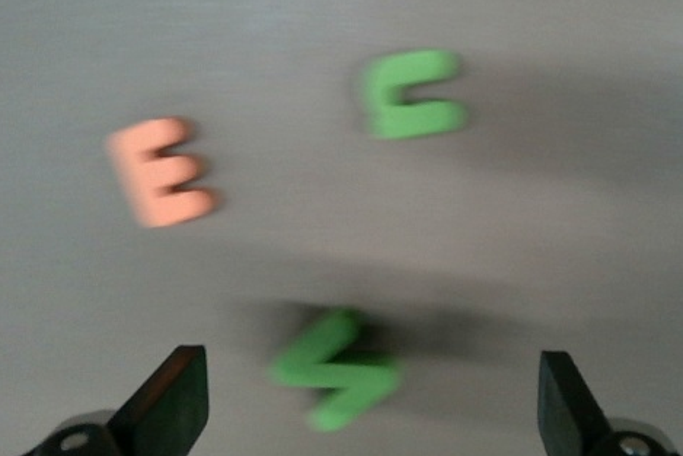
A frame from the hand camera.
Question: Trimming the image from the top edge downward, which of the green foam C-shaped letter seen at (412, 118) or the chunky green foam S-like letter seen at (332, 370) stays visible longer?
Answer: the chunky green foam S-like letter

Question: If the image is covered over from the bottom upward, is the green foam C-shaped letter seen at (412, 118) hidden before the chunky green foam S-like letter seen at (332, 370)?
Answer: no

